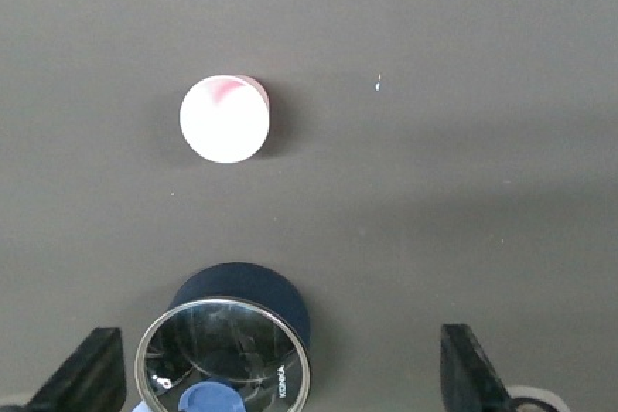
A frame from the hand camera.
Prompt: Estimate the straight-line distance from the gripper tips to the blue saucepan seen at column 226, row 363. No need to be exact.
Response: 395 millimetres

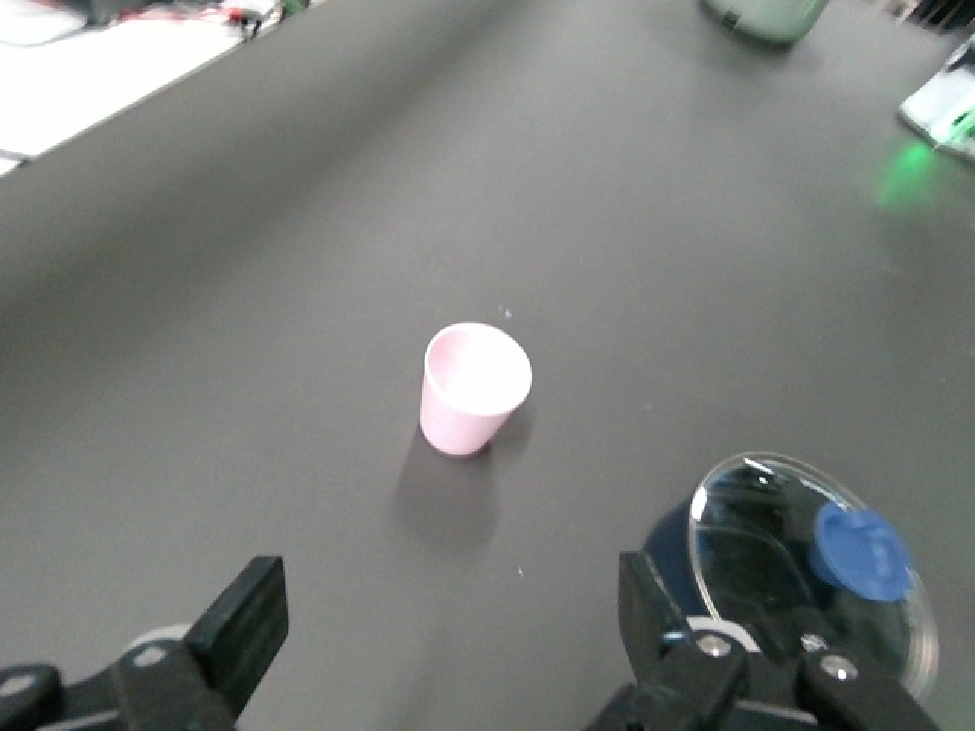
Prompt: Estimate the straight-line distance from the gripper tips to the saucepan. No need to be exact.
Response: 300 millimetres

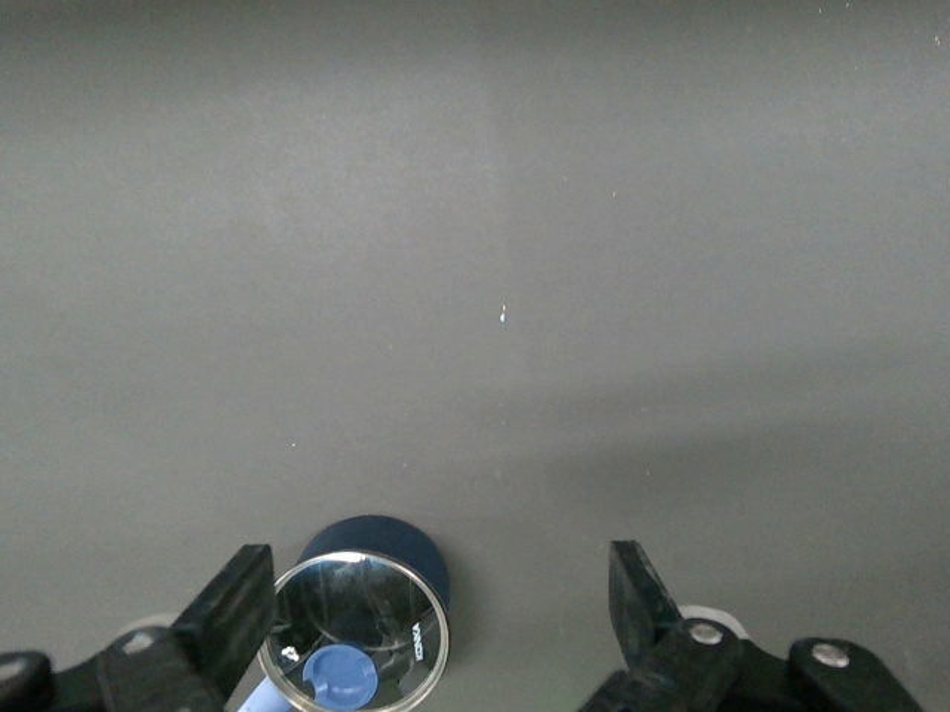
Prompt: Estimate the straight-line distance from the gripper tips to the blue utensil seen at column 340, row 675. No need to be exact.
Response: 371 millimetres

